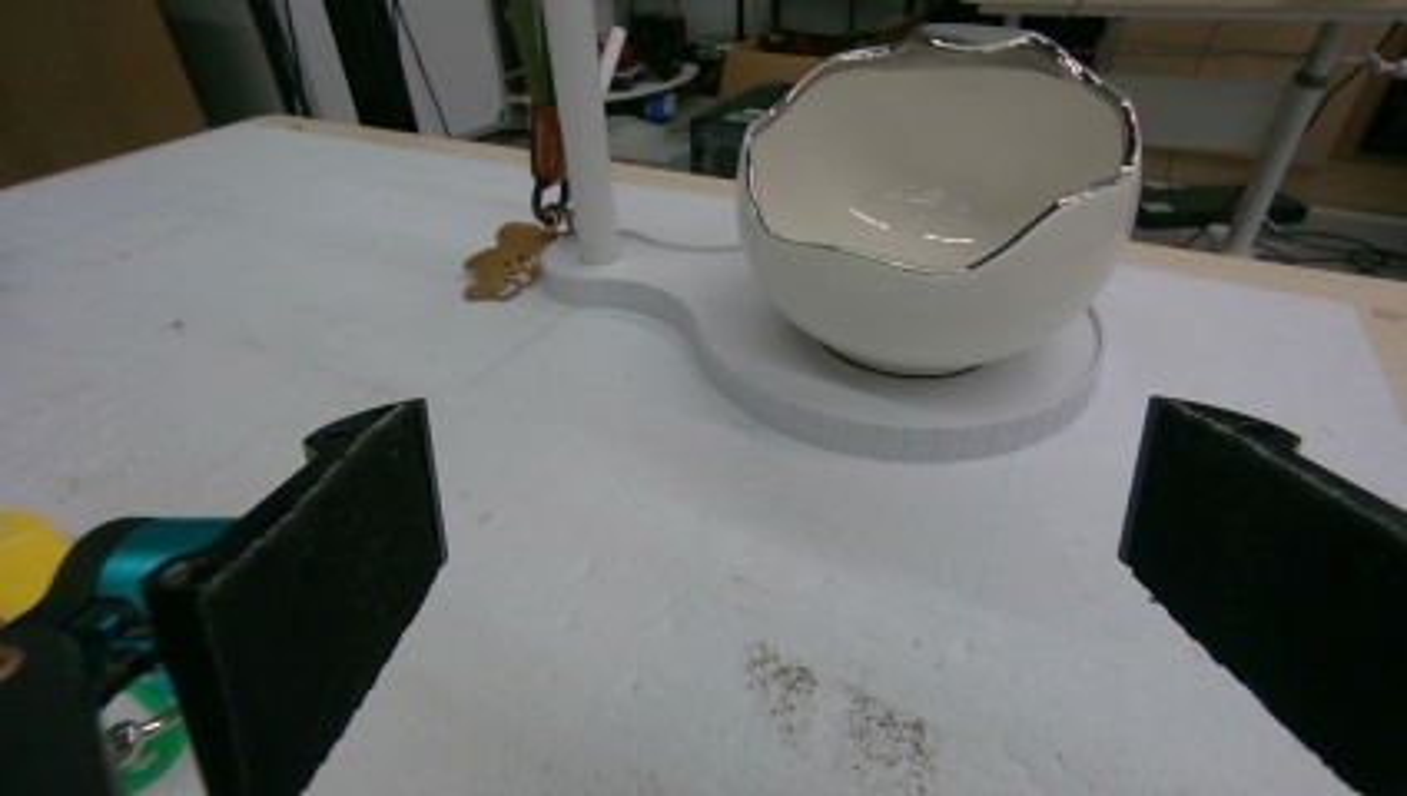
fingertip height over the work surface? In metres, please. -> The tool tip's height over the work surface is 0.096 metres.
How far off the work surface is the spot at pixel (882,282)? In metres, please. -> Relative to the work surface, the height of the spot at pixel (882,282) is 0.065 metres.
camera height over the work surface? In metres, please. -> The lens's height over the work surface is 0.169 metres.
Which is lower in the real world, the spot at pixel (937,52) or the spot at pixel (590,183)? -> Of the spot at pixel (937,52) and the spot at pixel (590,183), the spot at pixel (590,183) is lower.
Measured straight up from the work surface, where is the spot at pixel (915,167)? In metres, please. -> The spot at pixel (915,167) is 0.065 metres above the work surface.
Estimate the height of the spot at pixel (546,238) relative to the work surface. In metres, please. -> The spot at pixel (546,238) is 0.017 metres above the work surface.
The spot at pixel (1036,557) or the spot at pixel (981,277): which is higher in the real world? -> The one that's higher is the spot at pixel (981,277).
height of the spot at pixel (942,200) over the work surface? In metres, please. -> The spot at pixel (942,200) is 0.054 metres above the work surface.
